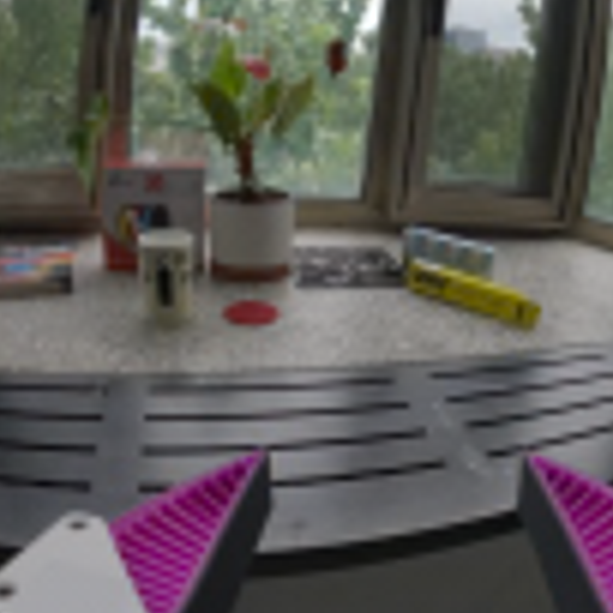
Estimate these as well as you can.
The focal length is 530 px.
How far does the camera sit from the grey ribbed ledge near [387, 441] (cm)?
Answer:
56.4
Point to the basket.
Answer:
Basket not visible
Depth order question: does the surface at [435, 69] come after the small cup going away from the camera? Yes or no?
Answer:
Yes
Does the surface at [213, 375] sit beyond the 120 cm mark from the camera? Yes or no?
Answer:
No
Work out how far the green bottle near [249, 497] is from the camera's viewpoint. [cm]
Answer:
Not found
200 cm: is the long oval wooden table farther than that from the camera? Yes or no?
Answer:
Not in view
